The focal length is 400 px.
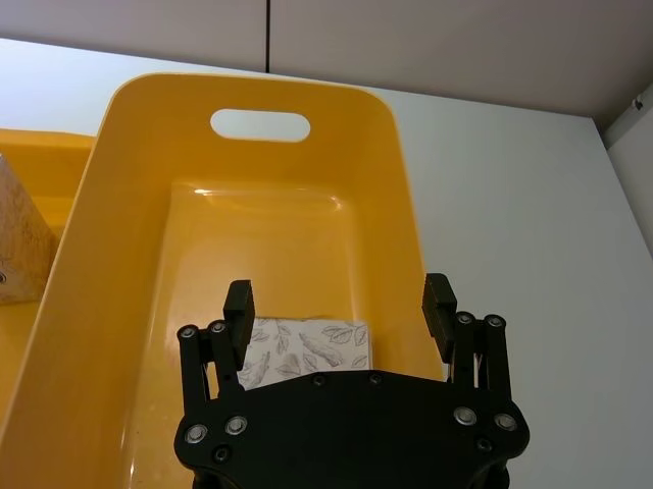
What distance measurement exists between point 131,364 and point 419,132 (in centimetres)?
38.2

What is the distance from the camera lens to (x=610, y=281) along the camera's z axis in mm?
426

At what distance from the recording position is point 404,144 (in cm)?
46.1

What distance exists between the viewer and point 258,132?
1.388 ft

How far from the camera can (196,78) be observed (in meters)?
0.289

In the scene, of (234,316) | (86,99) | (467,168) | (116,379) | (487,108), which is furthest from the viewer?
(487,108)

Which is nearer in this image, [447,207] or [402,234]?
[402,234]

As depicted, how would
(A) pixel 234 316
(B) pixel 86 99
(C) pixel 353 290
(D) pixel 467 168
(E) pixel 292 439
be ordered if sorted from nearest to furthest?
(E) pixel 292 439, (A) pixel 234 316, (C) pixel 353 290, (B) pixel 86 99, (D) pixel 467 168

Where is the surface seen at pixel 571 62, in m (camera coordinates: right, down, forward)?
(0.295, -0.220, 0.481)

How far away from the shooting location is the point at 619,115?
0.550 m

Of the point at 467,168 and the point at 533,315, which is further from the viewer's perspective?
the point at 467,168

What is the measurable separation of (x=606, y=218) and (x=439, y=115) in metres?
0.233

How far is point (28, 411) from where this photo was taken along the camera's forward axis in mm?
181

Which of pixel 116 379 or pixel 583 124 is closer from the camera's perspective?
pixel 116 379

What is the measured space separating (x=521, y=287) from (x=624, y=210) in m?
0.208

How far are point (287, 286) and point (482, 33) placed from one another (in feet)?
1.155

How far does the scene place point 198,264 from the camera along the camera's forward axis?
0.342 metres

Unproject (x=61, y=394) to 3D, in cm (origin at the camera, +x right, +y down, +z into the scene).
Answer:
(-14.0, 7.9, 20.8)

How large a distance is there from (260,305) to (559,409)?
27.4 centimetres

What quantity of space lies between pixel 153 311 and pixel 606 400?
0.402 meters

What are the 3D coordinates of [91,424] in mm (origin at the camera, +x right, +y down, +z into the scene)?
(-141, 108, 237)

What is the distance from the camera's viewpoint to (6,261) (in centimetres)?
25.4

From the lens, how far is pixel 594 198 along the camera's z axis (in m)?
0.483
